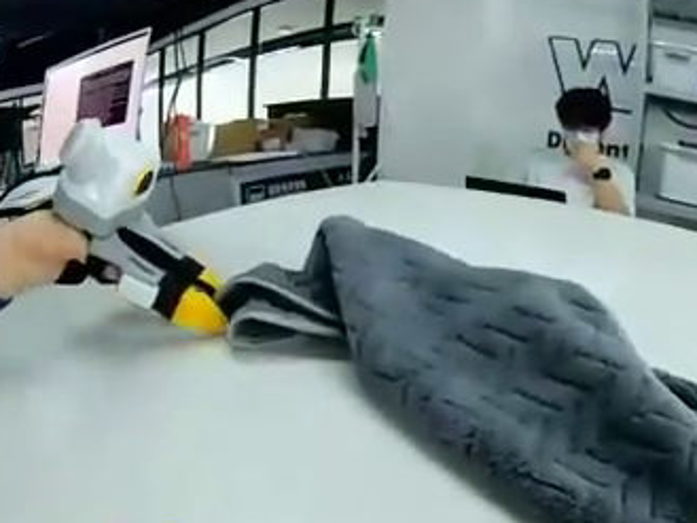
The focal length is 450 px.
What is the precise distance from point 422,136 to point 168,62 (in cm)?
401.3

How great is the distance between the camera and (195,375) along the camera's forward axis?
30.7 centimetres

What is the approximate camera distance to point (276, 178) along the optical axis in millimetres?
2657

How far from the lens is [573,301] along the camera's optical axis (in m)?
0.242

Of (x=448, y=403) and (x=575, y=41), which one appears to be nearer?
(x=448, y=403)

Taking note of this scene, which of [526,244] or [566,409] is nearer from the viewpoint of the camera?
[566,409]

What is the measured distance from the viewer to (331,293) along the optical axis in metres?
0.343

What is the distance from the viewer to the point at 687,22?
1.986 meters

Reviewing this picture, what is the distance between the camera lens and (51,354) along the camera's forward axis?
343 mm

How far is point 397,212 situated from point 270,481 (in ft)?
2.346

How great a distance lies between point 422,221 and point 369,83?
2.737 m

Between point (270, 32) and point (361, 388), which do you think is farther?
point (270, 32)

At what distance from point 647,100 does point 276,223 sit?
8.164 feet

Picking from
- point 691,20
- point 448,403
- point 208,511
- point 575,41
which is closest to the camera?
point 208,511

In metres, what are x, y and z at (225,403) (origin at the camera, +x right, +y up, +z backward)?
(-0.082, -0.088, -0.272)

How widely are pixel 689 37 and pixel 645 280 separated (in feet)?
9.147

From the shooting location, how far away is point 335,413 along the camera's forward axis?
257 mm

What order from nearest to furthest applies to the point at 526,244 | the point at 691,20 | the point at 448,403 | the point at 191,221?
1. the point at 448,403
2. the point at 526,244
3. the point at 191,221
4. the point at 691,20

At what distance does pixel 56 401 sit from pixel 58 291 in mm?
306

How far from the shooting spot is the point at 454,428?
0.206m

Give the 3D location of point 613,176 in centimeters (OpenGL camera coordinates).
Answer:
(109.3, 39.8, -163.4)

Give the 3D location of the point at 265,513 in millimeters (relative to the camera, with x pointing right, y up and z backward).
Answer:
(-43, -114, -182)

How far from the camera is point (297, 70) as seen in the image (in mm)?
4422
